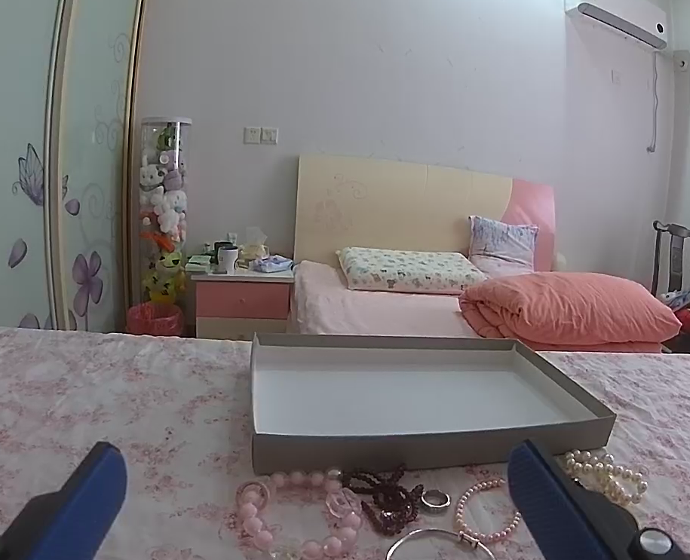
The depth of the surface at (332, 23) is 7.2 feet.
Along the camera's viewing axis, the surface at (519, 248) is 7.9 feet out.
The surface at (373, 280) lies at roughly 6.6 feet from the camera.
